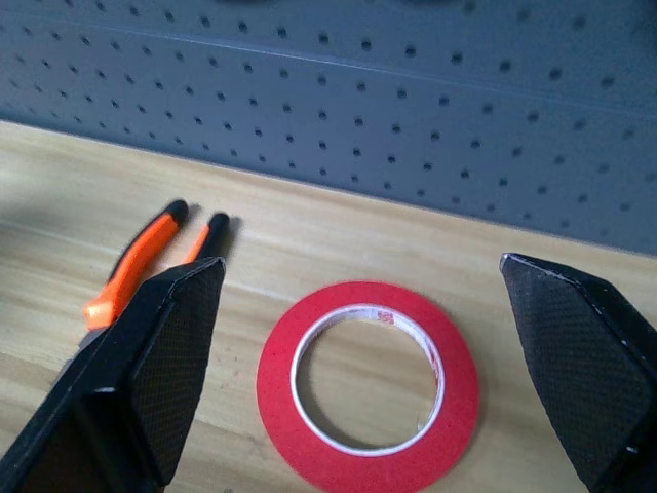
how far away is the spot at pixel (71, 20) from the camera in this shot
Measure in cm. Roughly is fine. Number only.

26

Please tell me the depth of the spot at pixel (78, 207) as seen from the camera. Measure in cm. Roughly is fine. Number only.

30

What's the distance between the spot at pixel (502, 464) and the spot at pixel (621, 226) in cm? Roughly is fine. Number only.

18

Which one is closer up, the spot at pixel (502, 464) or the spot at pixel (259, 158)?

spot at pixel (502, 464)

